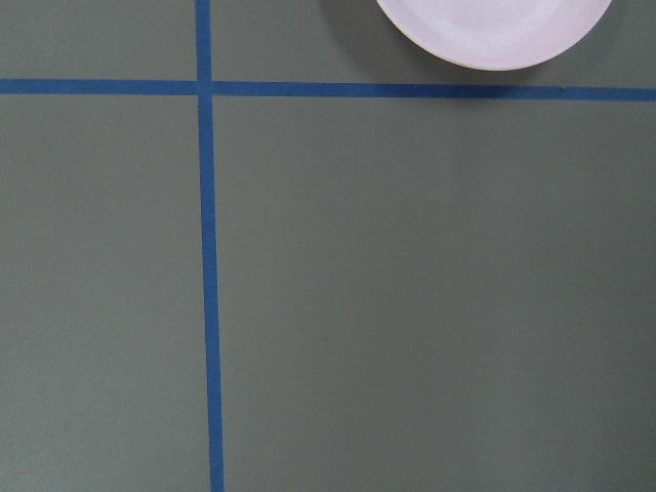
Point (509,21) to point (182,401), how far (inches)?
about 14.5 in
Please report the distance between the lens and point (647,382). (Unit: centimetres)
about 39.2 cm
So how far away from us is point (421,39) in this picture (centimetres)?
about 32.2 cm
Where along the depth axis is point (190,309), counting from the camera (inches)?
about 13.6 in
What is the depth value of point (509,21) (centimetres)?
about 34.6 cm
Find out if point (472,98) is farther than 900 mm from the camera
no
